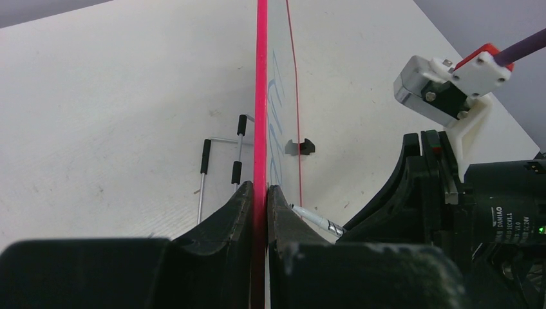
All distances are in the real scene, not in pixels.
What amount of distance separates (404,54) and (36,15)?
2.277 feet

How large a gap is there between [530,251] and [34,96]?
875 mm

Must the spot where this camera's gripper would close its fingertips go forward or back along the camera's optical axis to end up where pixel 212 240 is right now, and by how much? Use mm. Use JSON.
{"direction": "back", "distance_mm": 74}

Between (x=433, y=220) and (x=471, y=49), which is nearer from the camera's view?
(x=433, y=220)

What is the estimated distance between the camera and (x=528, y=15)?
1.932ft

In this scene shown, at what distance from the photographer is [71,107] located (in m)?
0.392

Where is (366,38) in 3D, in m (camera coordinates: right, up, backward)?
(0.208, 0.263, -0.609)

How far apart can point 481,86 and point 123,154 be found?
0.405m

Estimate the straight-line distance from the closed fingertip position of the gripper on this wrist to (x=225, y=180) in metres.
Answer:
0.279

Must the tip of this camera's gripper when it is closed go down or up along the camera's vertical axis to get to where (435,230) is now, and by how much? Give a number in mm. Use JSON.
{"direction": "down", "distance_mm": 33}

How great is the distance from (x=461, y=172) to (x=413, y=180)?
1.08 inches

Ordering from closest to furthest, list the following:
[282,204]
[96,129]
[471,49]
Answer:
[282,204], [96,129], [471,49]

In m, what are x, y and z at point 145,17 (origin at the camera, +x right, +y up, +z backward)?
(-0.216, 0.242, -0.473)

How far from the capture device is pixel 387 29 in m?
0.638

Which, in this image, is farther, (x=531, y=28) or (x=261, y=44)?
(x=531, y=28)

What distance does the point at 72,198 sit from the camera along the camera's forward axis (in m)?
0.356

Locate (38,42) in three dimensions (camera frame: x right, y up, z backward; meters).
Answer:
(-0.346, 0.171, -0.408)

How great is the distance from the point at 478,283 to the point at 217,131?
0.515m

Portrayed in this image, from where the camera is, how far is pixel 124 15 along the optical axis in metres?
0.463

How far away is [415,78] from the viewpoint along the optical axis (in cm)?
15.8

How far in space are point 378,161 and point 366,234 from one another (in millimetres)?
304

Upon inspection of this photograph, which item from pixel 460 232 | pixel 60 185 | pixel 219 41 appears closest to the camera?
pixel 460 232

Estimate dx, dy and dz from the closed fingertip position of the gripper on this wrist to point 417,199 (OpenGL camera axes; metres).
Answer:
(0.105, -0.012, -0.039)

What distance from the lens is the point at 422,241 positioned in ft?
0.695

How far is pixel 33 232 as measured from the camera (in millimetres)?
334

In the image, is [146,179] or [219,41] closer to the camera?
[146,179]

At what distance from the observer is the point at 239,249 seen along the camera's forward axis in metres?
0.078
